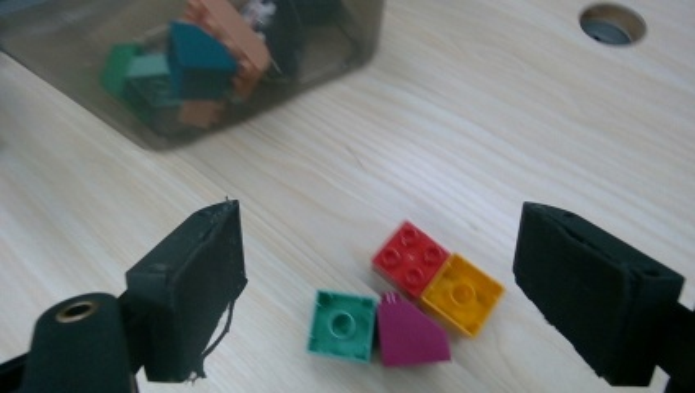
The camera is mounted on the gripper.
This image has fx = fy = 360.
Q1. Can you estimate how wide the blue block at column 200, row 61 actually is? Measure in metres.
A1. Looks like 0.035m.

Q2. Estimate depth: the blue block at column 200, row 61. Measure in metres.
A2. It's roughly 0.199m from the lens.

